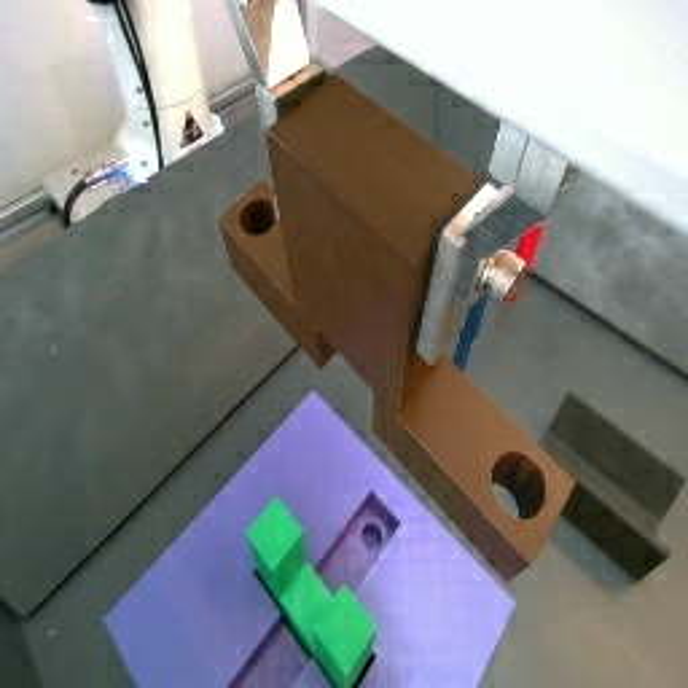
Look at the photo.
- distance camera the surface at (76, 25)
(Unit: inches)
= 25.8
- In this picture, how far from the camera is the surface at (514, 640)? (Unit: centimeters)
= 36.5
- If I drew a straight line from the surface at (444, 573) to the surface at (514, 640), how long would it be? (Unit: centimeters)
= 9.1
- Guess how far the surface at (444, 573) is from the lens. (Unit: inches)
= 13.4
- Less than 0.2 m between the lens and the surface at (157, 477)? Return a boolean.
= False
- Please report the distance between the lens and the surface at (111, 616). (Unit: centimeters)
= 32.3
